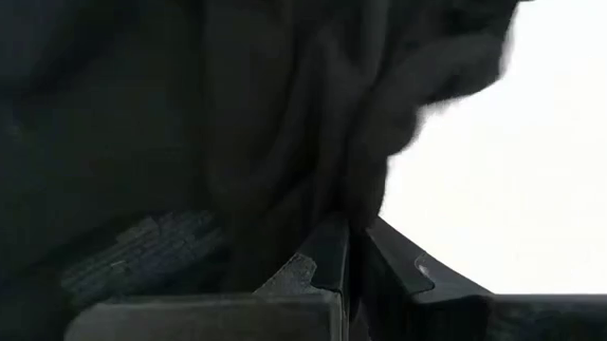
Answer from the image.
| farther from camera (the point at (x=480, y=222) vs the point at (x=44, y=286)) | the point at (x=480, y=222) |
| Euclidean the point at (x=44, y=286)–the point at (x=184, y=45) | 8.4 centimeters |
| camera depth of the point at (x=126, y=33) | 11.1 centimeters |
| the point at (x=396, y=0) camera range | 12.6 centimeters |
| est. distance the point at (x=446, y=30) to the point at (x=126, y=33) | 11.6 centimeters |
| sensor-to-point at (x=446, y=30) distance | 13.2 centimeters |
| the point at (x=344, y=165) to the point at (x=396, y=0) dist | 6.6 centimeters |
